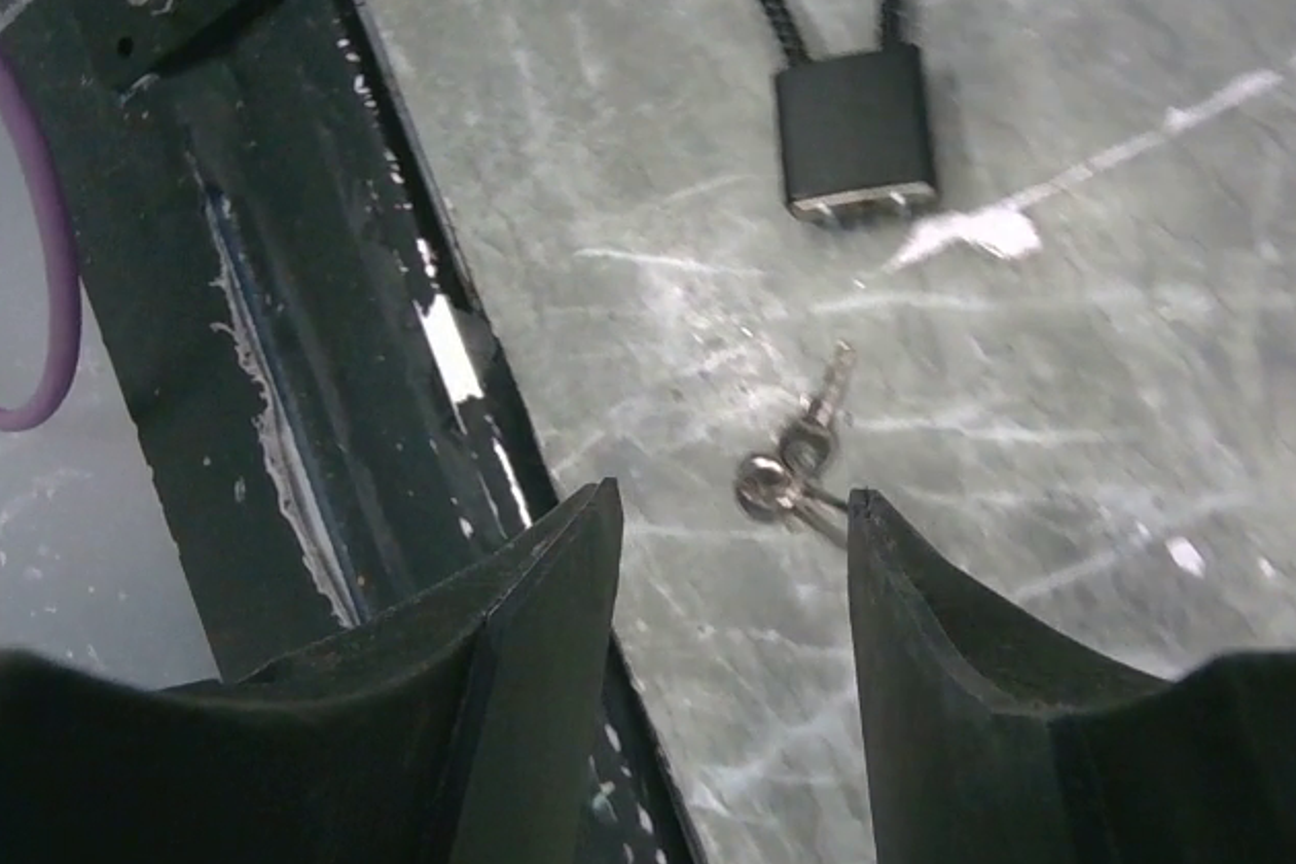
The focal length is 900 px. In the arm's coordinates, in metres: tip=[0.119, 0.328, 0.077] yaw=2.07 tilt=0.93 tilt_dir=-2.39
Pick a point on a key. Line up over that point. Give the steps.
Key: pixel (795, 459)
Going straight down, the gripper lands at: (830, 479)
Offset right in the image: about -0.009 m
Offset up in the image: about 0.005 m
Image right, in the arm's axes = (cos(yaw), sin(yaw)) = (cos(2.07), sin(2.07)) = (-0.479, 0.878)
Image up, in the arm's axes = (-sin(yaw), cos(yaw)) = (-0.878, -0.479)
Move = offset right * image right + offset up * image up = -0.009 * (-0.479, 0.878) + 0.005 * (-0.878, -0.479) = (0.000, -0.010) m
New position = tip + move = (0.119, 0.328) + (0.000, -0.010) = (0.119, 0.318) m
Distance to move = sqrt(0.000^2 + (-0.010)^2) = 0.010 m
Lined up before moving (within 0.02 m)? 0.010 < 0.02, so yes
